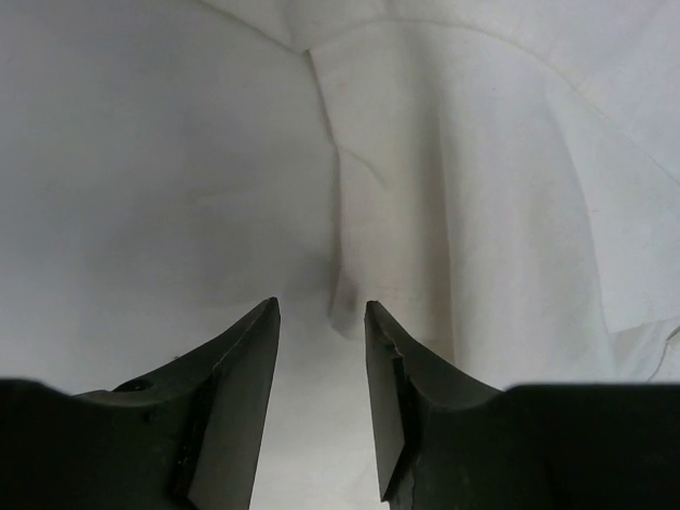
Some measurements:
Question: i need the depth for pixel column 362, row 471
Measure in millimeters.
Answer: 210 millimeters

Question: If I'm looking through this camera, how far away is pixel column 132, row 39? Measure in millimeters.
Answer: 113 millimeters

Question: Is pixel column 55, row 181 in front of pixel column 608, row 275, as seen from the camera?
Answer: yes

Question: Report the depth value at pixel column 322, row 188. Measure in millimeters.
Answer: 141 millimeters

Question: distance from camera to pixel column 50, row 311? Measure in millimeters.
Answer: 141 millimeters

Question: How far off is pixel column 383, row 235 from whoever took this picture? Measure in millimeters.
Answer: 153 millimeters

